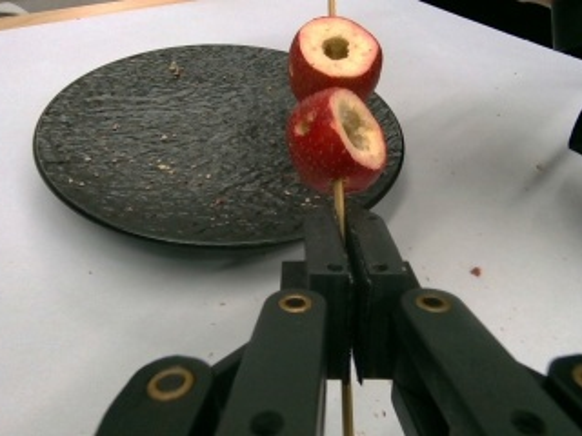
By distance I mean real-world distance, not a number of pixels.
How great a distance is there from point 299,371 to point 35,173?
0.739 feet

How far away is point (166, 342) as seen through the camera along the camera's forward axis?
159mm

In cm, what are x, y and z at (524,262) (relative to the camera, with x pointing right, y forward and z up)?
(12.4, 20.5, -2.4)

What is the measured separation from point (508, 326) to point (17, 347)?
0.206 m

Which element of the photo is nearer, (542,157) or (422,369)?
(422,369)

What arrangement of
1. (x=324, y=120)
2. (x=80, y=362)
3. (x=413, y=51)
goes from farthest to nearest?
(x=413, y=51) → (x=80, y=362) → (x=324, y=120)

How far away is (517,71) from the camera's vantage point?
381 mm

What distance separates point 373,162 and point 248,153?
0.453ft

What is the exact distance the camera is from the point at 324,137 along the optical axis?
10.4 centimetres

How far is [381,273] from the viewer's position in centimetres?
7.8

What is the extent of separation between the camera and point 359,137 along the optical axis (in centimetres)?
10.9

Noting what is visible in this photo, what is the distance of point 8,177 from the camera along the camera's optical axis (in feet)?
0.719

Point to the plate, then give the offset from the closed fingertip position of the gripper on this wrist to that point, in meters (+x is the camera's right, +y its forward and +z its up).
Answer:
(140, 137), offset (-0.101, 0.122, 0.055)

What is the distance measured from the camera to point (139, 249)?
0.191 m

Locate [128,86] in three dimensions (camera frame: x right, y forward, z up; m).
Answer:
(-0.108, 0.264, 0.088)

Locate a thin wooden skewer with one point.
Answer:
[337,202]

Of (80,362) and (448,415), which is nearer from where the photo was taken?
(448,415)

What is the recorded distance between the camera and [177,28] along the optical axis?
382mm

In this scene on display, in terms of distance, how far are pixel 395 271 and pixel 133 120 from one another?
21.5 cm
